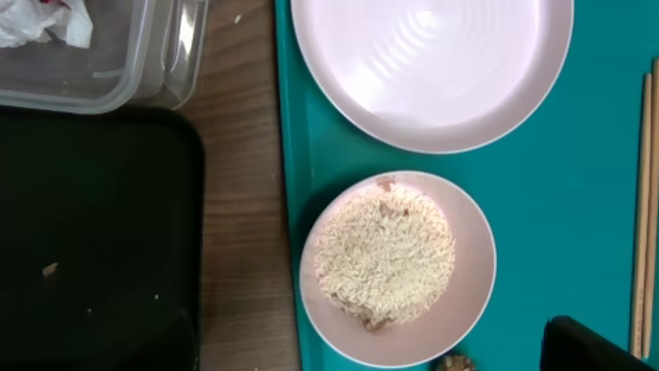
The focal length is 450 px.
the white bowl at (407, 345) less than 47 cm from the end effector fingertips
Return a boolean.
true
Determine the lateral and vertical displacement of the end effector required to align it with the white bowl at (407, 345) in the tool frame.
right: 2.4 cm and down: 15.3 cm
